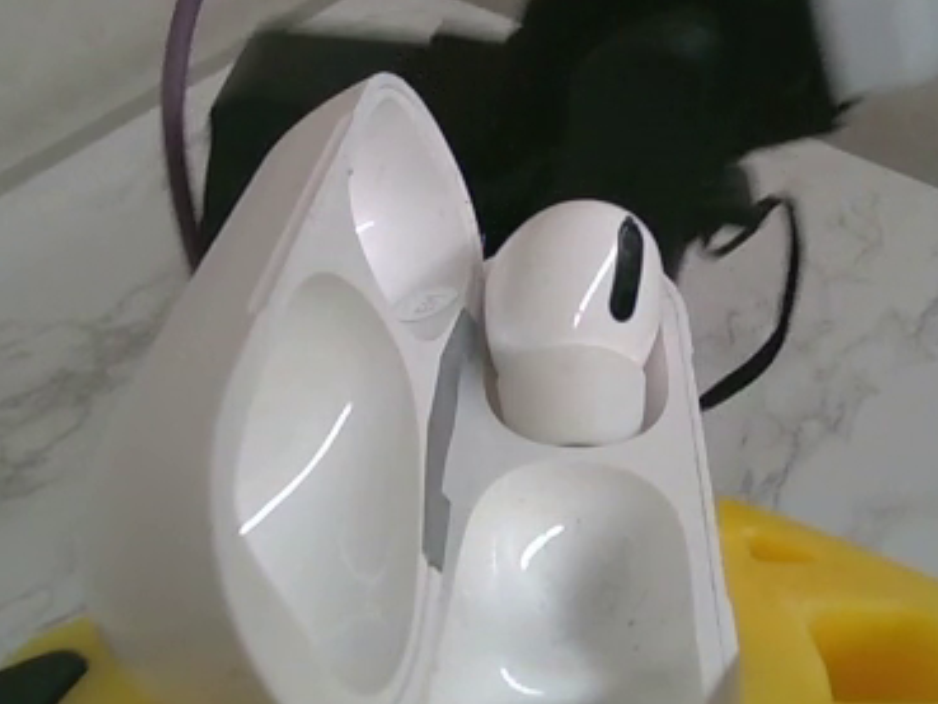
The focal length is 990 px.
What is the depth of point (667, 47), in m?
0.187
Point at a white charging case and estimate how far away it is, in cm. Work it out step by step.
Position in the image: (339, 568)
Opposite edges: (161, 335), (732, 620)
Size in the image = sqrt((732 - 161)^2 + (620 - 335)^2) = 638 px
Physical size: about 4.0 cm
Depth = focal length * physical size / size in the image = 990 * 4.0 / 638 = 6.2 cm
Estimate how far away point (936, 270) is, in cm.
62.4
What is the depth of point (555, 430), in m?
0.077
